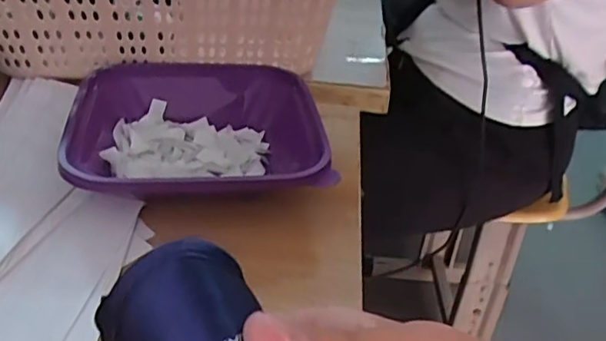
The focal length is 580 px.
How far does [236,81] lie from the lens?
1.599ft

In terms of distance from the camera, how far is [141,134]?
454 millimetres

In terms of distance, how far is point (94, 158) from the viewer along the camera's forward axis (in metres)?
0.404

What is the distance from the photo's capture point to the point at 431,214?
0.800 m

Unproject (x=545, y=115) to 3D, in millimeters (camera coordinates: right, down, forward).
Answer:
(322, -73, 775)

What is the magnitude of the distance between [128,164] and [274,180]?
0.117 meters

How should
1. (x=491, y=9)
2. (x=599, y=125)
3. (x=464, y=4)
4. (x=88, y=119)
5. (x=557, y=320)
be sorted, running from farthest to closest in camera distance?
1. (x=557, y=320)
2. (x=599, y=125)
3. (x=464, y=4)
4. (x=491, y=9)
5. (x=88, y=119)

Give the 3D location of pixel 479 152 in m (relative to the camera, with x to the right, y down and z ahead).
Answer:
(0.237, -0.024, 0.785)

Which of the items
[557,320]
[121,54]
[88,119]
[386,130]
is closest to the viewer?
[88,119]

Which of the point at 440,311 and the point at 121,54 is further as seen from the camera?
the point at 440,311

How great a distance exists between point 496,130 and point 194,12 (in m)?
0.467

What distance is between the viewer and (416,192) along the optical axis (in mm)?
795

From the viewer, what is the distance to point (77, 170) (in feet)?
1.183

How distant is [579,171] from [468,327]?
1.082 feet

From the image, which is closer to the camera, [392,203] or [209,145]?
[209,145]

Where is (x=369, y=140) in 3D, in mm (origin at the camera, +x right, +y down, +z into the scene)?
(89, -40, 781)

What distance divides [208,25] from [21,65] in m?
0.161

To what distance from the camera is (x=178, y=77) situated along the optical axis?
47.8cm

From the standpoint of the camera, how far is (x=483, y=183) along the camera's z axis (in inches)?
31.43

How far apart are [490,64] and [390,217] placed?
242 mm

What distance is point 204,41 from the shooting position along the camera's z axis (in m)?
0.486

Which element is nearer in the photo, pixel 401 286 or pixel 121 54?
pixel 121 54

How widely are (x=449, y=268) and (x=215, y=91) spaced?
87.4 centimetres
